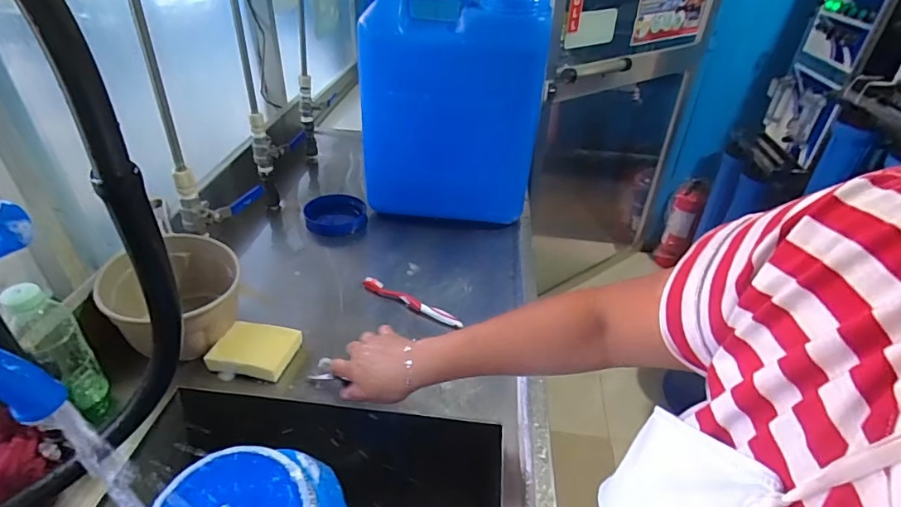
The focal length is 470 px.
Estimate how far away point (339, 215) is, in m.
0.947
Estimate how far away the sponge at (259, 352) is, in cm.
65.6
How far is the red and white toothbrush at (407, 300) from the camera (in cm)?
77.1
